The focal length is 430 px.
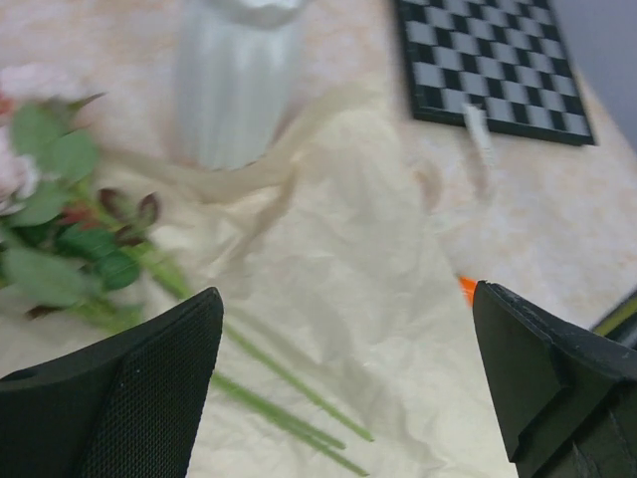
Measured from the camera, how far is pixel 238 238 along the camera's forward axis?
0.419m

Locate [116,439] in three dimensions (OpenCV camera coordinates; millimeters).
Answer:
(-38, 38, 84)

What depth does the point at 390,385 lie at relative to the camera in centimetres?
39.0

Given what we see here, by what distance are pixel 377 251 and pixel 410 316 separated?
7.1 cm

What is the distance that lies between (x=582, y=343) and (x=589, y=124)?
677 mm

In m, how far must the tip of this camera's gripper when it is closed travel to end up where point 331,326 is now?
0.251

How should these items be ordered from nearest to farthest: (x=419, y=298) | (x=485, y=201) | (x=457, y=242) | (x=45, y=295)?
(x=45, y=295) < (x=419, y=298) < (x=457, y=242) < (x=485, y=201)

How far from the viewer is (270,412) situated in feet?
1.236

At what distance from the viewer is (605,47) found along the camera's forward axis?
2.301 feet

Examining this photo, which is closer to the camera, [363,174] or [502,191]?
[363,174]

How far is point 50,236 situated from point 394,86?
42.2 cm

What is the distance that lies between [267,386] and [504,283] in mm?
303

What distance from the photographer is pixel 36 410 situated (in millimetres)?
63

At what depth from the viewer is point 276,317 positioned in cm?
39.0

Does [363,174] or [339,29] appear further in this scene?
[339,29]

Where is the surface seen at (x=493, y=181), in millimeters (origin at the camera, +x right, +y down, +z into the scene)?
(230, -75, 547)

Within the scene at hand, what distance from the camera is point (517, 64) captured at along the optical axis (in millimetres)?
620

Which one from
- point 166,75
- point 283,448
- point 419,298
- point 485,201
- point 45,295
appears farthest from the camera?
point 485,201

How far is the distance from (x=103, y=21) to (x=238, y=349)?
0.370m

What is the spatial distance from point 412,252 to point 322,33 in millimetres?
315

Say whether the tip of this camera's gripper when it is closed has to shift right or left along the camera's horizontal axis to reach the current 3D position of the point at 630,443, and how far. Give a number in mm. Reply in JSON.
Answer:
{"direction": "right", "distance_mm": 36}

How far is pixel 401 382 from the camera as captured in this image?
15.43 inches

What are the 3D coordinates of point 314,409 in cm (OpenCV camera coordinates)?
(-0.3, 15.5, 39.0)

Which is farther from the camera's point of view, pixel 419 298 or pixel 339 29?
pixel 339 29

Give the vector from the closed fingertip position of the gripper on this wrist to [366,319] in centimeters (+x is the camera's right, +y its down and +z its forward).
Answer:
(3.3, 5.6, 25.1)

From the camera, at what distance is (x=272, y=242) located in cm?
40.4

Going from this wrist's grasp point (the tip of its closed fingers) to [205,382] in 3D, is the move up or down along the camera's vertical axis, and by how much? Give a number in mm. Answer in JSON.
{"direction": "down", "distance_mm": 24}
